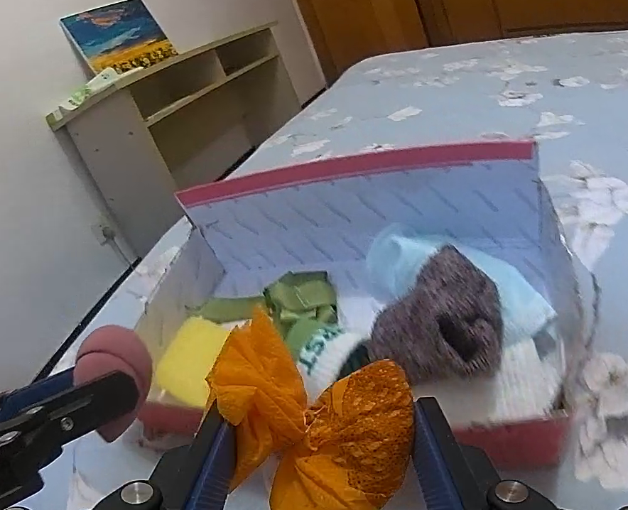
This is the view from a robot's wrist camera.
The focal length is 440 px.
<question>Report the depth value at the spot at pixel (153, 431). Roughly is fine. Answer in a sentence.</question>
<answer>In this image, the depth of the spot at pixel (153, 431) is roughly 0.3 m.</answer>
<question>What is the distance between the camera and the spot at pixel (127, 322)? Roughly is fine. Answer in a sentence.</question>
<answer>The camera's distance to the spot at pixel (127, 322) comes out to 0.4 m.</answer>
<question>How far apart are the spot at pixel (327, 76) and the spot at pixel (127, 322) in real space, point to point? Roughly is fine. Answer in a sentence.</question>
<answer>The distance of the spot at pixel (327, 76) from the spot at pixel (127, 322) is about 3.5 m.</answer>
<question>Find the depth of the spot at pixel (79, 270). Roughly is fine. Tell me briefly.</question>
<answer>The depth of the spot at pixel (79, 270) is 1.4 m.</answer>
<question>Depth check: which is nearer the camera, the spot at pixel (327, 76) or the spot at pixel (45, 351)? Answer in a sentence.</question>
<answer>In the comparison between the spot at pixel (327, 76) and the spot at pixel (45, 351), the closer to the camera is the spot at pixel (45, 351).</answer>
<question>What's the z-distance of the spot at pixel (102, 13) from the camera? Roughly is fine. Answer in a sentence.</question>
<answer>The camera sees the spot at pixel (102, 13) at a depth of 1.5 m.</answer>
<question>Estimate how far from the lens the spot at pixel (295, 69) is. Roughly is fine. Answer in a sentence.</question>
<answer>The estimated depth of the spot at pixel (295, 69) from the camera is 3.0 m.</answer>
